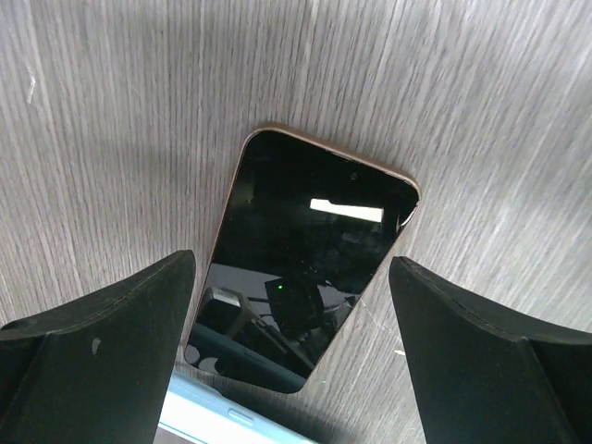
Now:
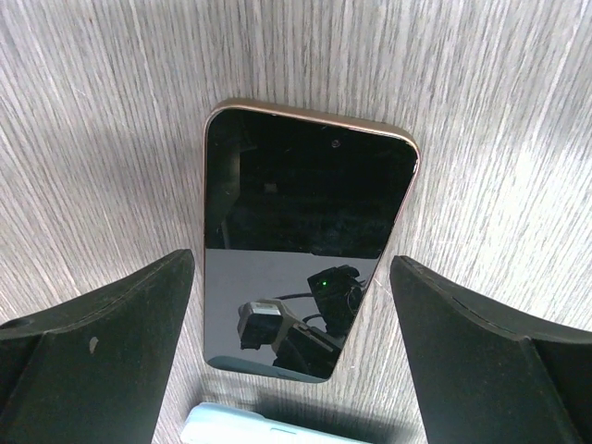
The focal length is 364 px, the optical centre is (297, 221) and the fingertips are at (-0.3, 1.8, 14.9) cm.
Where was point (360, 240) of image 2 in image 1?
[356, 262]
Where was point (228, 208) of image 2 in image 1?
[246, 213]
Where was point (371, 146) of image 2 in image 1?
[382, 183]
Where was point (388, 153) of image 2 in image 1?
[395, 191]
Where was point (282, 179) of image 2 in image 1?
[302, 198]
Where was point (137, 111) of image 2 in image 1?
[181, 115]
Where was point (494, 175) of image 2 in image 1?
[477, 221]
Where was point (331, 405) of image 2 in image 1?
[297, 416]
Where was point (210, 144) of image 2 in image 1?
[245, 158]
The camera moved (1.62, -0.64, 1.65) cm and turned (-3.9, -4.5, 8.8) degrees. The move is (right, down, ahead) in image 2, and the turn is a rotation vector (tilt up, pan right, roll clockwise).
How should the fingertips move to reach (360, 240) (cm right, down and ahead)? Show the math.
Match in image 1: (356, 262)
Lens distortion: small
Corrected for the turn = (356, 262) rotated by (3.9, 4.5, -8.8) degrees = (389, 226)
Shift in x = 389 - 360 = 29 px
Pixels from centre = 389 - 297 = 92 px
Depth = (focal length × move right - pixels from centre × move ahead) / shift = (364 × 1.62 - 92 × 1.65) / 29 = (589.68 - 151.8) / 29 = 437.88 / 29 = 15.1 cm
Right of the camera = (x - centre x) × depth / focal length = (360 - 297) × 15.1 / 364 = 2.6 cm
Down from the camera = (y - centre y) × depth / focal length = (240 - 221) × 15.1 / 364 = 0.8 cm
From the fingertips = (right, down, depth) - fingertips = (2.6, 0.8, 15.1) - (-0.3, 1.8, 14.9) = (2.9, -1.0, 0.2) cm
Would the fingertips close on that exact spot? maybe
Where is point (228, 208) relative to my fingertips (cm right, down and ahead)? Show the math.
Match in image 1: (246, 213)
Lens distortion: small
Corrected for the turn = (246, 213) rotated by (3.9, 4.5, -8.8) degrees = (272, 194)
Shift in x = 272 - 228 = 44 px
Pixels from centre = 272 - 297 = -25 px
Depth = (focal length × move right - pixels from centre × move ahead) / shift = (364 × 1.62 - (-25) × 1.65) / 44 = (589.68 - (-41.25)) / 44 = 630.93 / 44 = 14.3 cm
Right of the camera = (x - centre x) × depth / focal length = (228 - 297) × 14.3 / 364 = -2.7 cm
Down from the camera = (y - centre y) × depth / focal length = (208 - 221) × 14.3 / 364 = -0.5 cm
From the fingertips = (right, down, depth) - fingertips = (-2.7, -0.5, 14.3) - (-0.3, 1.8, 14.9) = (-2.4, -2.3, -0.6) cm
Would the fingertips close on that exact spot? no
